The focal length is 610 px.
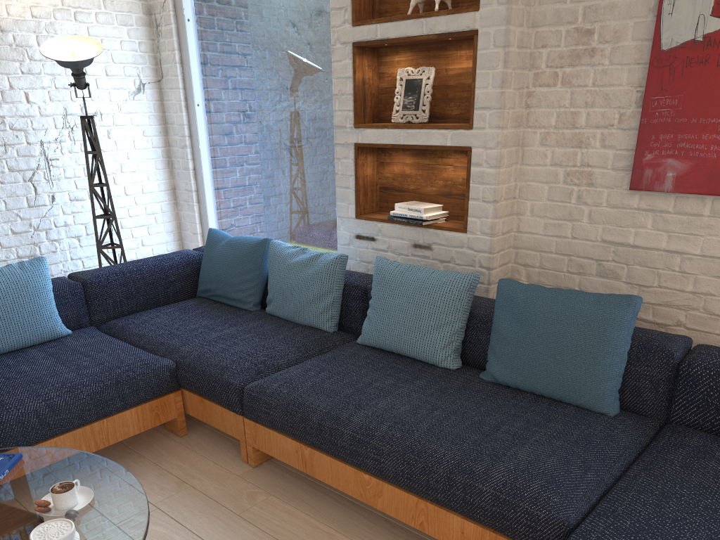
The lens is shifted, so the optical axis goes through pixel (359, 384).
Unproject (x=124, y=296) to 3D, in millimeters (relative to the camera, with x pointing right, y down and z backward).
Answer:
(-1289, -480, -3350)

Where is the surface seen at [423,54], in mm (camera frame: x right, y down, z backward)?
(296, -1535, -2854)

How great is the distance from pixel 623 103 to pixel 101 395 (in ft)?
7.84

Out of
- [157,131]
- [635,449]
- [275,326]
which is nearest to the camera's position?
[635,449]

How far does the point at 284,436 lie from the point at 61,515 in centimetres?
93

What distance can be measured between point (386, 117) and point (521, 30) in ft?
2.70

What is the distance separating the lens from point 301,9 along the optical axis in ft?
11.0

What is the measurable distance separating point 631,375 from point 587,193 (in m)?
0.85

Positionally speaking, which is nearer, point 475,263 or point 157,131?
point 475,263

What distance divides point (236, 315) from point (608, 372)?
1943mm

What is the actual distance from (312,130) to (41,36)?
5.60 ft

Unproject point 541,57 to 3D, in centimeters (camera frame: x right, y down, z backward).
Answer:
(74, -134, -251)

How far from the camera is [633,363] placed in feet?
7.20

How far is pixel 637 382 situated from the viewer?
7.20 feet

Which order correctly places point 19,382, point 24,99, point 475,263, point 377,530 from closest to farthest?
1. point 377,530
2. point 19,382
3. point 475,263
4. point 24,99

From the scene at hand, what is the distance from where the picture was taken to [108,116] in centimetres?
403

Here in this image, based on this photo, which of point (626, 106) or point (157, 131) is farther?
point (157, 131)

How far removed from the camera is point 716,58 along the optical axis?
82.7 inches

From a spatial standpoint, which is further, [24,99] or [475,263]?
[24,99]

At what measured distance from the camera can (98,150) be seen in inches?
144

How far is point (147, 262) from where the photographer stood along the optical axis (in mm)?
3469

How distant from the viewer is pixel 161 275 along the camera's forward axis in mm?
3485

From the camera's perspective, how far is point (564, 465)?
1.87 metres
